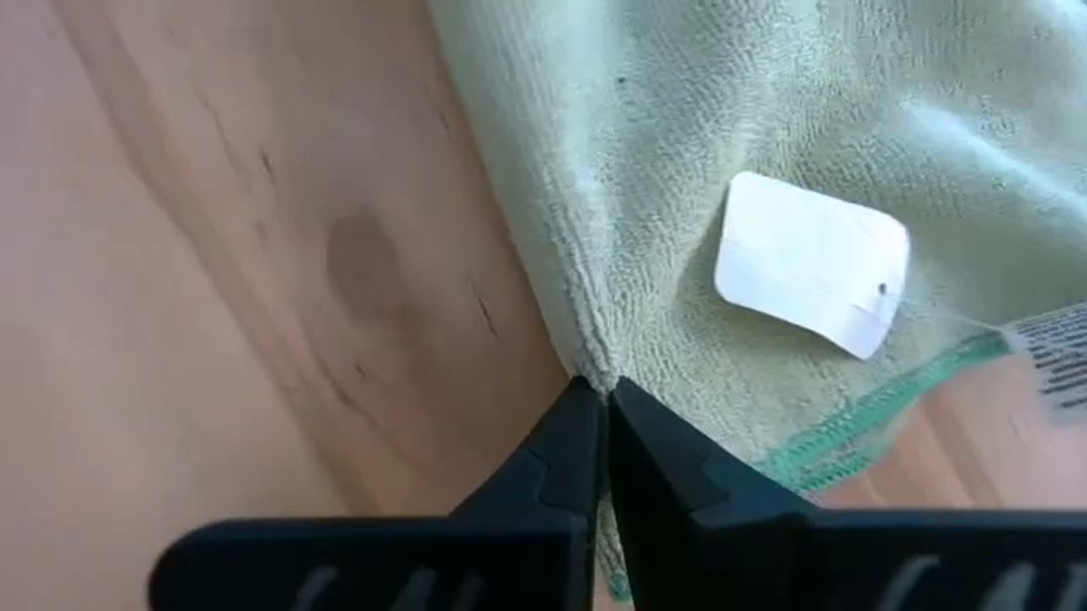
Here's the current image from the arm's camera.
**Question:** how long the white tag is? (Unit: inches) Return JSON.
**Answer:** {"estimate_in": 1.9}

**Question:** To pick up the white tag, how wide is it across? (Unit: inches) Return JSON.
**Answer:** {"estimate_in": 1.3}

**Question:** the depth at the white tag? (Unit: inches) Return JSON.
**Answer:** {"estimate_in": 5.1}

